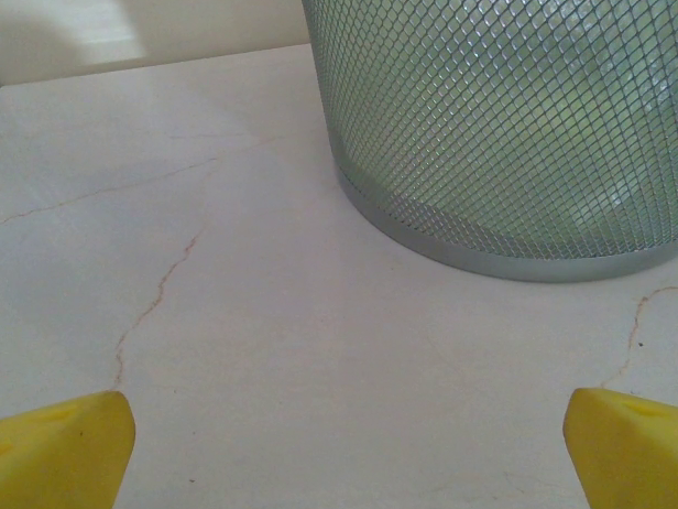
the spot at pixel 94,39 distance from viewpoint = 38.5 cm
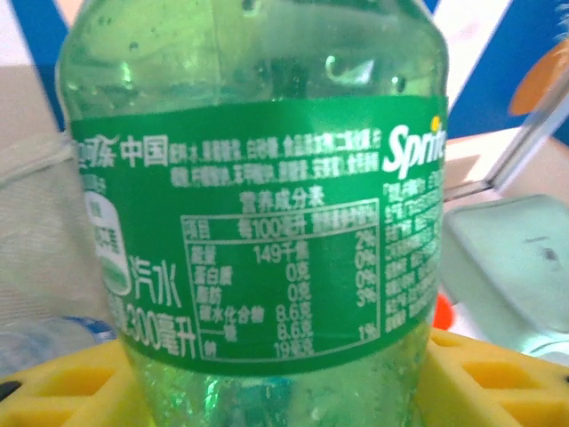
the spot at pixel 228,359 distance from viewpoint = 5.4 cm
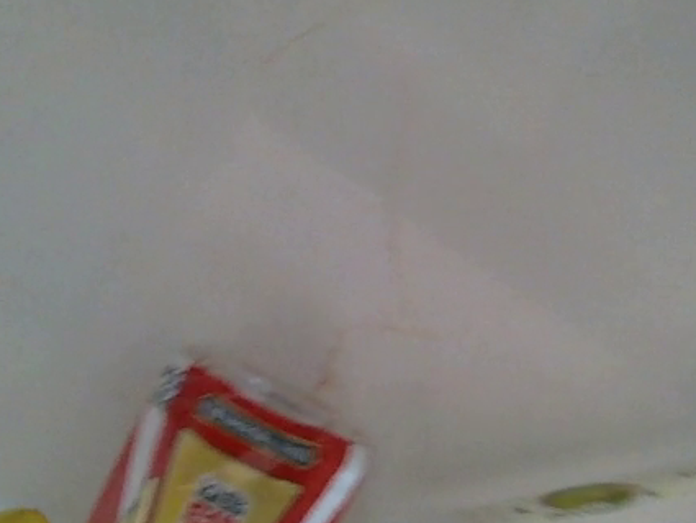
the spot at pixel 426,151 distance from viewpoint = 22.5 cm
